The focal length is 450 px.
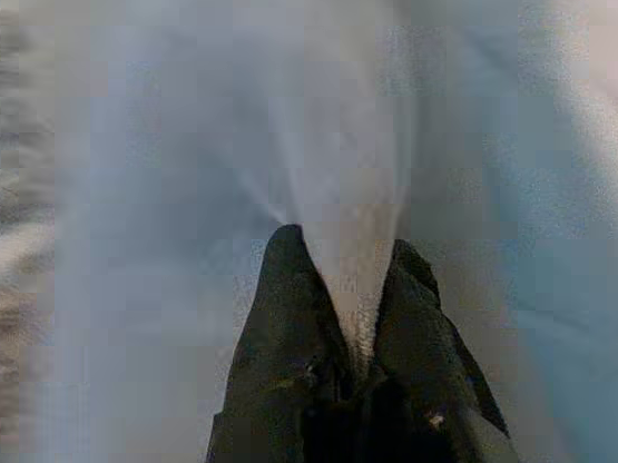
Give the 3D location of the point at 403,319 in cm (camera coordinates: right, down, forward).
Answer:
(1.4, 1.3, 6.6)

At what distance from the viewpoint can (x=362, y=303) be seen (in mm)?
67

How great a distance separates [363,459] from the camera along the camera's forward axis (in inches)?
2.43

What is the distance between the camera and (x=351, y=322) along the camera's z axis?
66mm

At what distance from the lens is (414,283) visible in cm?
7.1

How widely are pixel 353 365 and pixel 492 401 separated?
1.9 centimetres

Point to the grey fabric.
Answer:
(349, 154)

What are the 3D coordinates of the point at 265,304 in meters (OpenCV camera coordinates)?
(-0.007, 0.011, 0.069)

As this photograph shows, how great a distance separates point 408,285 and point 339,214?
1.6 cm

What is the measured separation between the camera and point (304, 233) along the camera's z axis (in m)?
0.074

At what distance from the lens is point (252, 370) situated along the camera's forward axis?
6.2 centimetres

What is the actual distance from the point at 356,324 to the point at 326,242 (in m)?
0.014

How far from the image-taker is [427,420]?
5.6cm

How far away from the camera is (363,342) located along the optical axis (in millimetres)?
65
